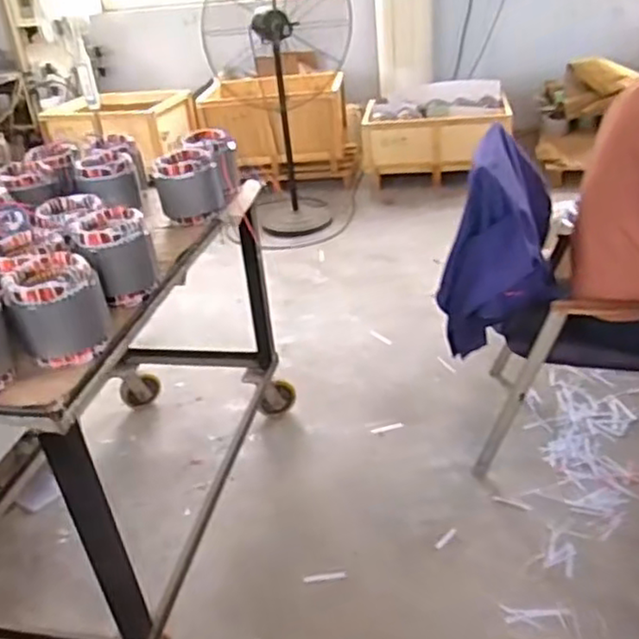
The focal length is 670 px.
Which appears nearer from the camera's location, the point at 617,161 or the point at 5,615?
the point at 617,161

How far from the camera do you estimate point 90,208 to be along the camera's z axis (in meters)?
1.496

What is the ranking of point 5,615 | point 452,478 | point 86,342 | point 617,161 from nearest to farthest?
point 86,342
point 617,161
point 5,615
point 452,478

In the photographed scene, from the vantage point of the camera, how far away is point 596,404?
252.1 centimetres

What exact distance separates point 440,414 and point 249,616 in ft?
3.124

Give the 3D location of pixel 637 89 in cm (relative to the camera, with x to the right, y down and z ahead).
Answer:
(74.9, -54.1, 159.5)

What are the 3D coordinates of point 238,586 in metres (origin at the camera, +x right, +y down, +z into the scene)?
(-0.215, 0.713, 1.792)

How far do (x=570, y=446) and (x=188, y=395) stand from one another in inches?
56.07

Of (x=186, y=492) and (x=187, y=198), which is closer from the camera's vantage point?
(x=187, y=198)

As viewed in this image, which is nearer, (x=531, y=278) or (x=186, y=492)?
(x=531, y=278)

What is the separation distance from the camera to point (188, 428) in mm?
2471

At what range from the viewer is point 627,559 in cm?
190.0

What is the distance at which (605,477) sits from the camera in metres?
2.159

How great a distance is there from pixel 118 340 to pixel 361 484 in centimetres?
103.4

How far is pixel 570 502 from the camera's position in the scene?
2.068m

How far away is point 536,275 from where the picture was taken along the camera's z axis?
176.8 centimetres

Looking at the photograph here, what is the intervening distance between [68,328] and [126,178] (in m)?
0.772

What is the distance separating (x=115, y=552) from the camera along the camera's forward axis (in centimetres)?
131.2

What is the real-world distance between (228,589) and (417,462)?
27.57 inches

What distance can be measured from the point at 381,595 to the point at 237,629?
0.400m

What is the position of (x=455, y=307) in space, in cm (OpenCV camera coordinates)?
(36.0, -3.1, 178.8)

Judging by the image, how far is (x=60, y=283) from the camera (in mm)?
1153

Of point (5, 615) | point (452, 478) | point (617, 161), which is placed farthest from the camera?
point (452, 478)
